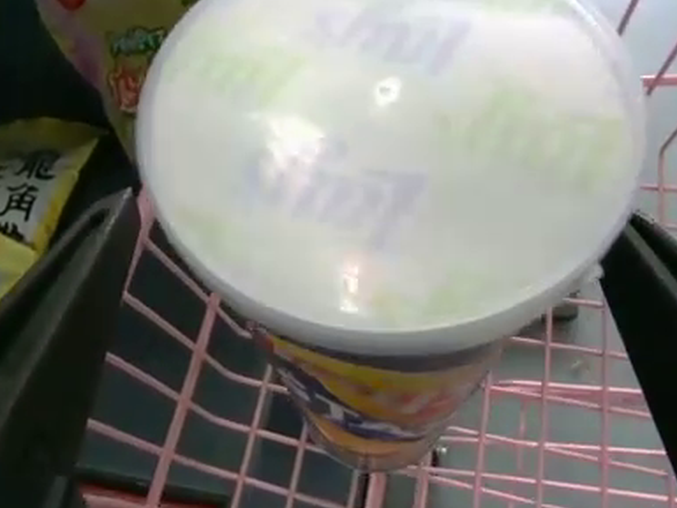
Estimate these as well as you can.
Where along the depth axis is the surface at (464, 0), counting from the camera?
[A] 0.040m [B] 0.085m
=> [B]
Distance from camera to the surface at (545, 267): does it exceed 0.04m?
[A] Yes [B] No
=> [A]
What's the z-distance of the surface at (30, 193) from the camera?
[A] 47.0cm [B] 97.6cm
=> [A]
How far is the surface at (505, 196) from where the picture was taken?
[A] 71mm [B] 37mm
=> [A]
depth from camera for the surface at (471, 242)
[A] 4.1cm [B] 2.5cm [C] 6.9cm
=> [C]
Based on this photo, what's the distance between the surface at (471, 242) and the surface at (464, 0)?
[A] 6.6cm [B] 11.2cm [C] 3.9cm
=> [C]
